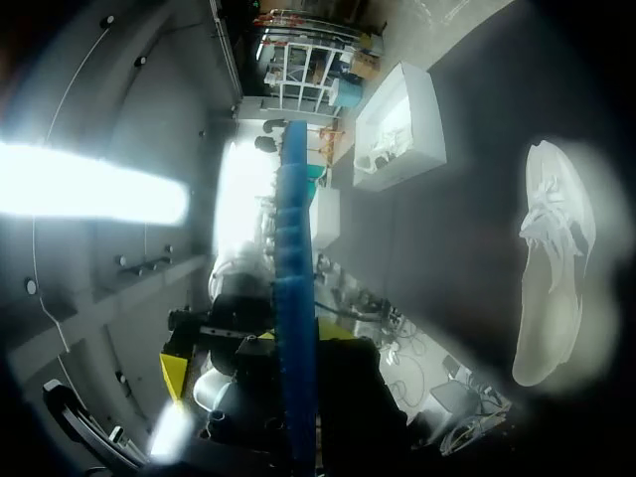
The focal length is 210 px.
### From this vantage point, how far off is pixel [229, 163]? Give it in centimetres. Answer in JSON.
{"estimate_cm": 425}

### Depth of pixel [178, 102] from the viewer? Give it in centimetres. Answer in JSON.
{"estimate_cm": 238}

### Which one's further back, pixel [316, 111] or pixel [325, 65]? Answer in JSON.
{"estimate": "pixel [316, 111]"}

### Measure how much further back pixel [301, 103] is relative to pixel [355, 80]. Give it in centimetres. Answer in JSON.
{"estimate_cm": 141}

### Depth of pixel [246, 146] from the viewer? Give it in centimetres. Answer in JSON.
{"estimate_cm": 442}

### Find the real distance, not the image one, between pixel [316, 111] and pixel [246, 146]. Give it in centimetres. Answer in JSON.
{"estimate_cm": 189}

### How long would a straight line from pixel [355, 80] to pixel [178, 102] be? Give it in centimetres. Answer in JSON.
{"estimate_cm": 313}

